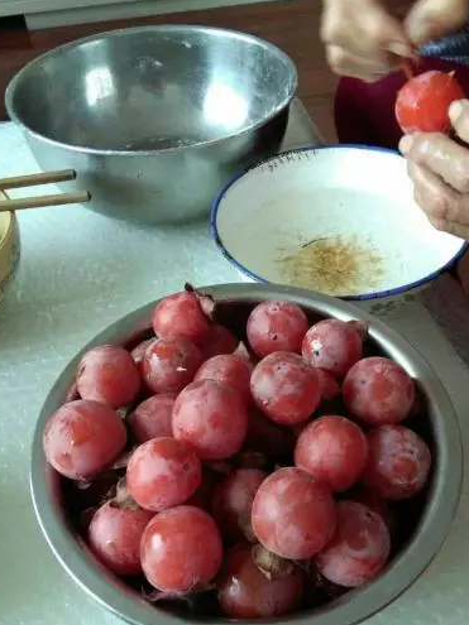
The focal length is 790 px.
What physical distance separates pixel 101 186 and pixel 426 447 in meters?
0.45

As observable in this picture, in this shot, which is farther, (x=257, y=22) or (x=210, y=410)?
(x=257, y=22)

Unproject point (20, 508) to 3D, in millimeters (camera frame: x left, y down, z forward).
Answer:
(165, 152, 606)

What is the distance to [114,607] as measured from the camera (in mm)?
441

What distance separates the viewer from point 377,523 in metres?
0.46

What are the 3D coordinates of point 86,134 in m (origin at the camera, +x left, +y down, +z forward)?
(0.18, -0.22, 0.97)

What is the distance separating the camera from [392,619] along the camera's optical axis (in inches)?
21.0

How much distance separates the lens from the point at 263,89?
95 cm

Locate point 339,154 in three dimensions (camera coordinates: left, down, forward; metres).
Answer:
(-0.12, -0.18, 0.88)

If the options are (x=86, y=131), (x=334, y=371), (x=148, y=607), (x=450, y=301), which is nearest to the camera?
(x=148, y=607)

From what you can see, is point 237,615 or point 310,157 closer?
point 237,615

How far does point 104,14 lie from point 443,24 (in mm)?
1806

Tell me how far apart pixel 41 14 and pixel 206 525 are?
211cm

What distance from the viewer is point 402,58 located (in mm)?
755

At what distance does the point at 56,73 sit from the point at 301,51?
133 centimetres

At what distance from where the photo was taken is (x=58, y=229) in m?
0.89

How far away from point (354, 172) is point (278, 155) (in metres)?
0.09

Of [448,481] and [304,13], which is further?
[304,13]

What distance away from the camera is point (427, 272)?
0.77m

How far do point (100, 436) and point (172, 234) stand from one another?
41 cm

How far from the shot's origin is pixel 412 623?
1.74ft

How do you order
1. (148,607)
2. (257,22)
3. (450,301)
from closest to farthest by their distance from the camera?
(148,607) → (450,301) → (257,22)

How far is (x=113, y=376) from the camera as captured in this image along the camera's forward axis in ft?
1.78
